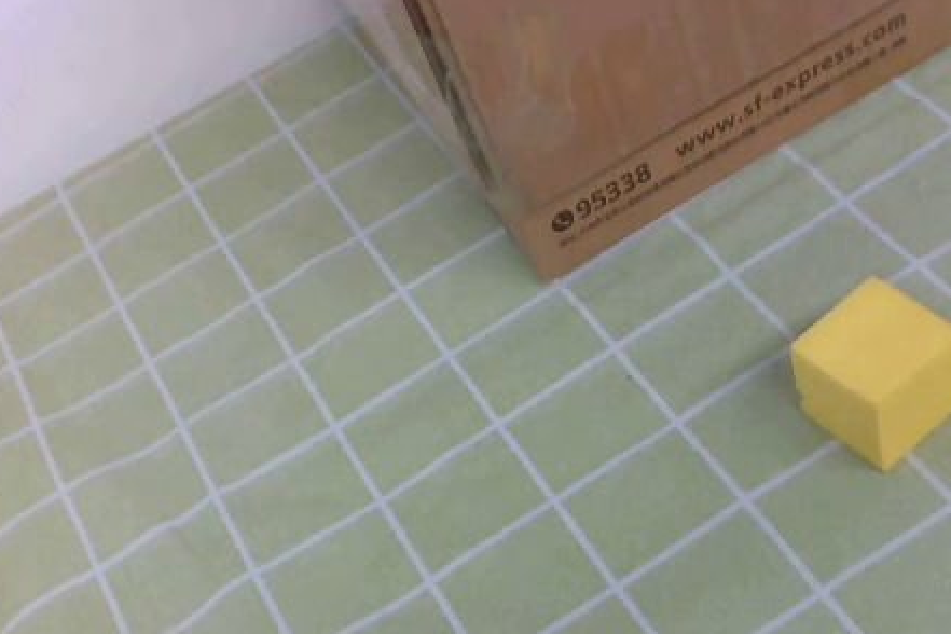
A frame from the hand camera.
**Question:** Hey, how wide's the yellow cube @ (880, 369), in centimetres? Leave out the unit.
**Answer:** 5.0

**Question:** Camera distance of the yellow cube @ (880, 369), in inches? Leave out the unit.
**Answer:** 14.9

